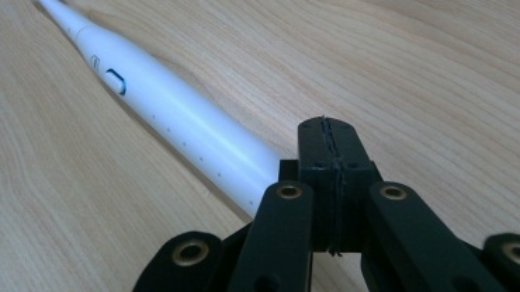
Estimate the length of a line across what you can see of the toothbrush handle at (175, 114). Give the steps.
Physical size ≈ 2.4 cm
Opposite edges: (159, 132), (196, 91)
Size in the image = √((196 - 159)² + (132 - 91)²) = 55 px
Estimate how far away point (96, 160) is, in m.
0.14
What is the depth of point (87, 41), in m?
0.16
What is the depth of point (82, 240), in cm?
12.5
